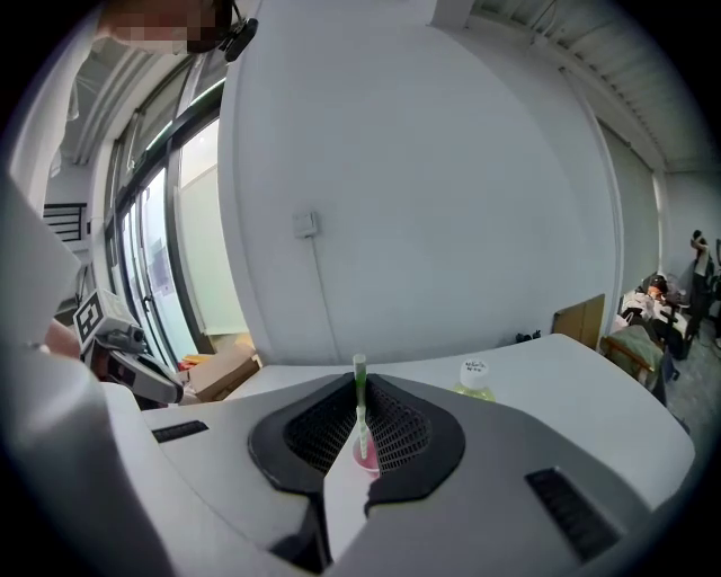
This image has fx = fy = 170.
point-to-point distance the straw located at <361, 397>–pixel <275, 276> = 0.608m.
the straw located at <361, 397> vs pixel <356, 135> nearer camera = The straw located at <361, 397>.
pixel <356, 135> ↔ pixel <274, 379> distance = 0.904m.
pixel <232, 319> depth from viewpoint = 1.055m.
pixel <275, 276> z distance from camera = 0.599m.
